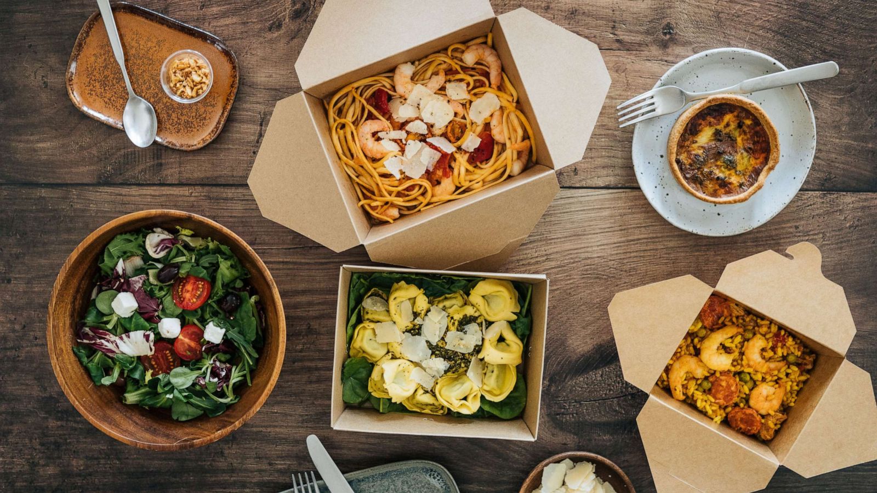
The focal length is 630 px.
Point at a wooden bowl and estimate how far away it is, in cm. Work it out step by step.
Location: (110, 396)
Opposite edges: (58, 274), (254, 412)
Size in pixels = √((254 − 58)² + (412 − 274)²) = 240 px
Real size ≈ 20.4 cm
Depth = focal length × real size / size in pixels = 630 × 20.4 / 240 = 53.5 cm
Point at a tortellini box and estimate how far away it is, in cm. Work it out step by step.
Location: (439, 353)
Opposite edges: (336, 349), (543, 356)
Size in pixels = √((543 − 336)² + (356 − 349)²) = 207 px
Real size ≈ 18.2 cm
Depth = focal length × real size / size in pixels = 630 × 18.2 / 207 = 55.4 cm
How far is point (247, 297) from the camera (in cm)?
55.6
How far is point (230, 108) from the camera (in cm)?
59.0
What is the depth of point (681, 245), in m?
0.609
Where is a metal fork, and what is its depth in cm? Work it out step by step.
Location: (682, 98)
Opposite edges: (619, 112), (837, 67)
Size in pixels = √((837 − 619)² + (112 − 67)²) = 223 px
Real size ≈ 20.0 cm
Depth = focal length × real size / size in pixels = 630 × 20.0 / 223 = 56.5 cm
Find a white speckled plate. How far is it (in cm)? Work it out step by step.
Location: (778, 112)
Opposite edges: (673, 224), (781, 64)
Size in pixels = √((781 − 673)² + (224 − 64)²) = 193 px
Real size ≈ 17.9 cm
Depth = focal length × real size / size in pixels = 630 × 17.9 / 193 = 58.4 cm
